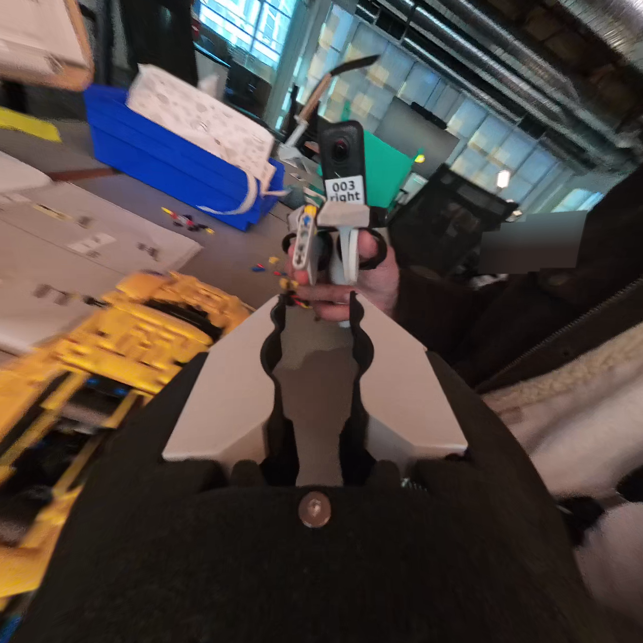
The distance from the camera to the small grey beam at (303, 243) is 15.3 cm.
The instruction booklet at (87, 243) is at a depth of 30.4 cm.
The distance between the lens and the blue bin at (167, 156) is 43.7 cm.
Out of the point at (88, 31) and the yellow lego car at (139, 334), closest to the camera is the yellow lego car at (139, 334).
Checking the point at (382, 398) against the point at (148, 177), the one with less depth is the point at (382, 398).
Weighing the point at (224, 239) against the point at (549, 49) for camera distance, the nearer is the point at (224, 239).
